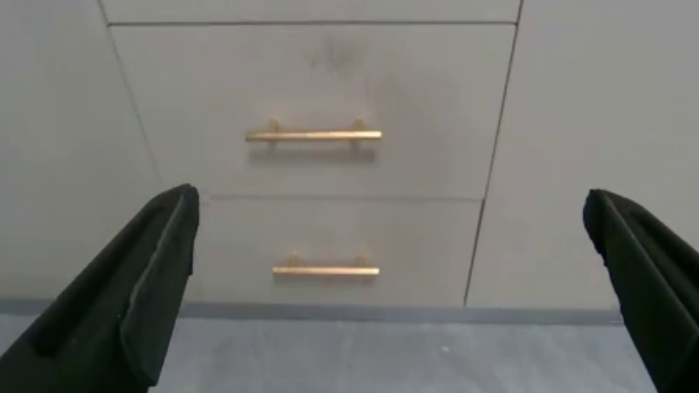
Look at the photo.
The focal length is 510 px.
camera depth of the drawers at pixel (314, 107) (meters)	0.615
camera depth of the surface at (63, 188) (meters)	0.729
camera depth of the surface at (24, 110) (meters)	0.642
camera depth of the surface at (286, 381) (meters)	0.851
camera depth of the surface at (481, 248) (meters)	0.772
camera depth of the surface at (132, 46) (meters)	0.570
